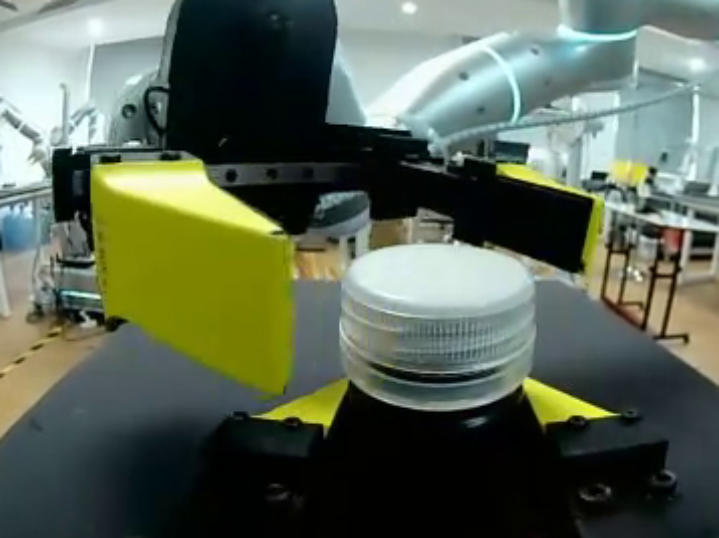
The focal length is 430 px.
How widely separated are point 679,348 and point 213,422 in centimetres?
269.4

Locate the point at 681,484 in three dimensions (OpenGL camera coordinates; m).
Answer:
(0.225, -0.172, -0.218)

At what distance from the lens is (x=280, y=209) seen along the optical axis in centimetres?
15.5

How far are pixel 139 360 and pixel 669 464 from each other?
20.13 inches

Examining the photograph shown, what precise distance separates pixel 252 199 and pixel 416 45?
4321mm

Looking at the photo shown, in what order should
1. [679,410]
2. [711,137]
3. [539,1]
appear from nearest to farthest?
1. [679,410]
2. [539,1]
3. [711,137]

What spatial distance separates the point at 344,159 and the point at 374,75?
4.19 meters

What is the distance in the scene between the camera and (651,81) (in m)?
3.75

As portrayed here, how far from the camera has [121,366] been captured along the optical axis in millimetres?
402

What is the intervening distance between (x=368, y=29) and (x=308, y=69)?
4.33m

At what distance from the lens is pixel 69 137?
93.93 inches

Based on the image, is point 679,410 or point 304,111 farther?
point 679,410

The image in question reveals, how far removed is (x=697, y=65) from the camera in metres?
3.35

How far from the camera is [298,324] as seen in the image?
0.54 meters

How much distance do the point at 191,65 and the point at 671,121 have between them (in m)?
5.48

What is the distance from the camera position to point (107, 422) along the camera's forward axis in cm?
30.9

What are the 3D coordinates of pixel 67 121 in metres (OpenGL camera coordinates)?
(-2.066, 0.908, -2.303)

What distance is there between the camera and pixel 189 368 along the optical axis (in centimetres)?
41.8

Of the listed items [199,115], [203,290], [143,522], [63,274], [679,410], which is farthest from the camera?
[63,274]

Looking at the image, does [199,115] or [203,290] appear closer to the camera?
[203,290]

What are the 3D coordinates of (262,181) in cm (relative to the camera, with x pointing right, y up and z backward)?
(-3.3, 2.8, -13.9)

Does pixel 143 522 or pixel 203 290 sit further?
pixel 143 522

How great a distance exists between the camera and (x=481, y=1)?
9.523 ft
